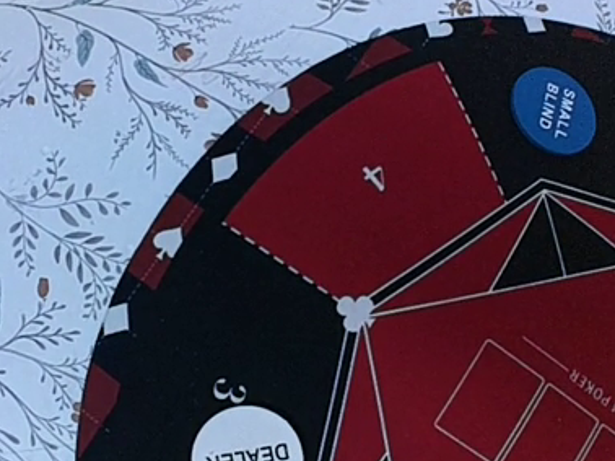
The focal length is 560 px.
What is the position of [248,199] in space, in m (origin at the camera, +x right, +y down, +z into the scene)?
(-0.026, -0.014, 0.247)

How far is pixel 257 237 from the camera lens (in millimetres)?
243

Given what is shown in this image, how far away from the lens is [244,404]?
225 mm

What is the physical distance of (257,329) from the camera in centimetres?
23.3

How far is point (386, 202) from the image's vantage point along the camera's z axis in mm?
249

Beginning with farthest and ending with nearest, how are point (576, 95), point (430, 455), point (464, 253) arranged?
point (576, 95)
point (464, 253)
point (430, 455)

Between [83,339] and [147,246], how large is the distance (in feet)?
0.167

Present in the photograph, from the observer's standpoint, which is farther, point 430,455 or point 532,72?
point 532,72

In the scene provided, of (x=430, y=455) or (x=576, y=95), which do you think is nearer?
(x=430, y=455)

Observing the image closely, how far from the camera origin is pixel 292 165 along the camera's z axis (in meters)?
0.252

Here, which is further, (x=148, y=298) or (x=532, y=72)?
(x=532, y=72)

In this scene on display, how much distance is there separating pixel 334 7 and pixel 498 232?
14.0 centimetres

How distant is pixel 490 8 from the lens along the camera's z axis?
0.921ft

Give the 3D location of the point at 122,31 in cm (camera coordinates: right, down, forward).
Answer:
(-9.4, -10.6, 26.9)

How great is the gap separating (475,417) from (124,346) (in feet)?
0.518

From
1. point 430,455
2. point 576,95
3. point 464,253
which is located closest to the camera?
point 430,455

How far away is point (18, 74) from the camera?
0.262m

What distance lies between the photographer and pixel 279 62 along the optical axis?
0.872 feet

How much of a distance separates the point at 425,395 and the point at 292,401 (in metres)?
0.058

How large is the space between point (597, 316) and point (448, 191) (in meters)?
0.095

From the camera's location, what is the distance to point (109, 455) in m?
0.217

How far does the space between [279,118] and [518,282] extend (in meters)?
0.134

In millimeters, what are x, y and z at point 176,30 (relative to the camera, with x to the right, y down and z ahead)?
(-65, -104, 269)
